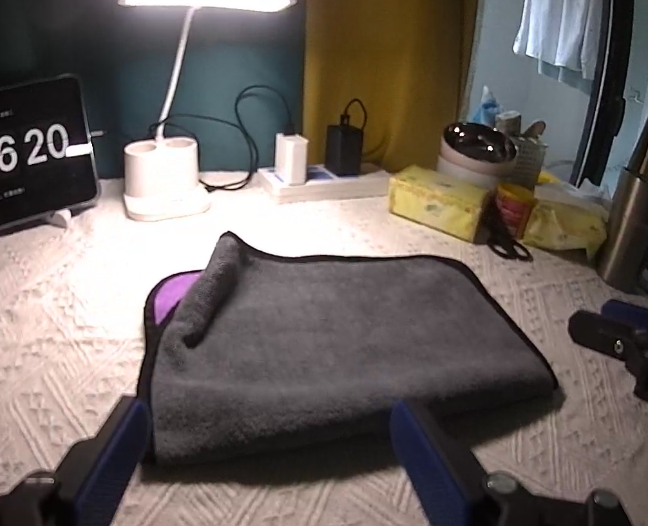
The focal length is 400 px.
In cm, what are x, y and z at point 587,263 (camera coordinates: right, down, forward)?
(38.2, -1.0, 47.7)

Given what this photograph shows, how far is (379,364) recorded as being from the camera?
10.30 inches

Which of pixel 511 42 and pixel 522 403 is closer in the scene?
pixel 522 403

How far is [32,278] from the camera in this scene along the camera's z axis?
29.7 centimetres

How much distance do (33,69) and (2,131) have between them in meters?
0.100

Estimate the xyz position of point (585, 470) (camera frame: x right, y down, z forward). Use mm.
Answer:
(194, 138, 206)

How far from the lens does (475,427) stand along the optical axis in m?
0.235

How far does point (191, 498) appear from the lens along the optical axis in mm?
168

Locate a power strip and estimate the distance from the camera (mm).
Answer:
[315, 182], 514 mm

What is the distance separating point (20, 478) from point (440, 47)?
67.3 centimetres

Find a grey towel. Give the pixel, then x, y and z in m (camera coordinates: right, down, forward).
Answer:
(334, 343), at (0.008, 0.057, 0.277)

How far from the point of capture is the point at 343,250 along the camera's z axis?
41.7cm

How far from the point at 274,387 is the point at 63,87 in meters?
0.451

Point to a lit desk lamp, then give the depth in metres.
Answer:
[167,188], 0.452 metres

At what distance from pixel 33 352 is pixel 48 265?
4.97 inches

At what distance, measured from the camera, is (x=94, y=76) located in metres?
0.414

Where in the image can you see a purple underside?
(173, 298)

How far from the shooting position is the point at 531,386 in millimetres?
252

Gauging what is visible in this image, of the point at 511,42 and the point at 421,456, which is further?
the point at 511,42

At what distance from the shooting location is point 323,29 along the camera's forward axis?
0.486 m
